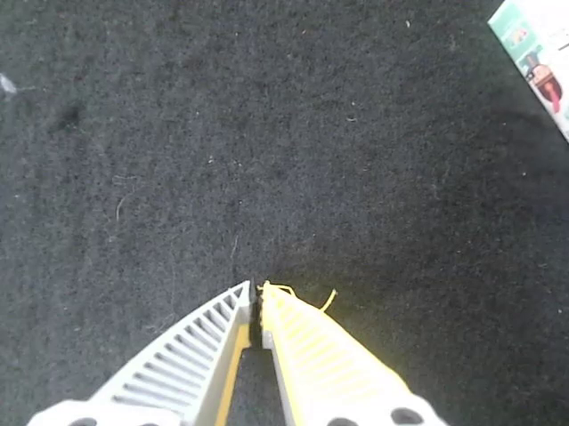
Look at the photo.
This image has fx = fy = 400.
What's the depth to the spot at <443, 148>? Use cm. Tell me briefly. From the lens, the spot at <443, 148> is about 13.9 centimetres away.
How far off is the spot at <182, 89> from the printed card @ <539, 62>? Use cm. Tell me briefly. Taking depth into account, the printed card @ <539, 62> and the spot at <182, 89> are 12.1 centimetres apart.
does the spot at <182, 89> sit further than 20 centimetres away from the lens no
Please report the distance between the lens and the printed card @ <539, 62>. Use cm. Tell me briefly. From where the picture was taken, the printed card @ <539, 62> is about 13.5 centimetres away.
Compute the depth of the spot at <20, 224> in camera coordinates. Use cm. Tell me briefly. The distance from the camera to the spot at <20, 224> is 13.9 centimetres.
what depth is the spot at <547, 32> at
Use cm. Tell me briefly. The spot at <547, 32> lies at roughly 12.9 centimetres from the camera.
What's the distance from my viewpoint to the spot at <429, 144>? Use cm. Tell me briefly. The spot at <429, 144> has a depth from the camera of 13.9 centimetres.
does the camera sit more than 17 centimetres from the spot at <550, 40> no
